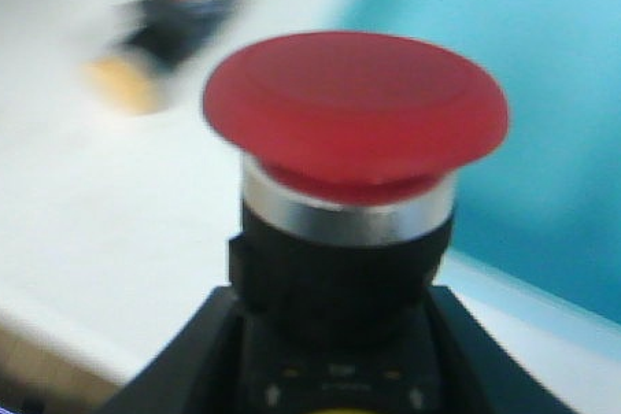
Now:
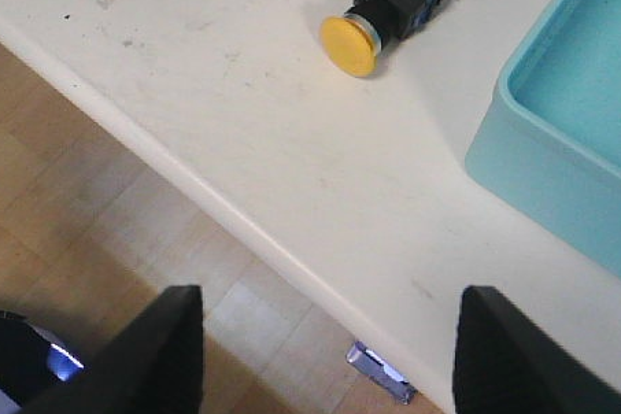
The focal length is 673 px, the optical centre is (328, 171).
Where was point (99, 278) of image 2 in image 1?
out of view
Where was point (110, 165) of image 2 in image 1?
out of view
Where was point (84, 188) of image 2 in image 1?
out of view
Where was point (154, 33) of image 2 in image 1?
out of view
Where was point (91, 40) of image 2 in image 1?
out of view
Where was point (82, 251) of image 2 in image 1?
out of view
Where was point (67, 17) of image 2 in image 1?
out of view
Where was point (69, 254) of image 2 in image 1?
out of view
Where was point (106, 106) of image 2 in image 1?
out of view
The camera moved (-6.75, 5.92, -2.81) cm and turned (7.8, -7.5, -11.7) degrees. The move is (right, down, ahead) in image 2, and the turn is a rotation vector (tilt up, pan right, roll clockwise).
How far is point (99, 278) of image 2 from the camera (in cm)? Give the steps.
In image 1: out of view, so can't triangulate
Estimated depth ≈ 108.6 cm
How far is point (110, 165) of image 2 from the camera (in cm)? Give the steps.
In image 1: out of view, so can't triangulate
Estimated depth ≈ 114.7 cm
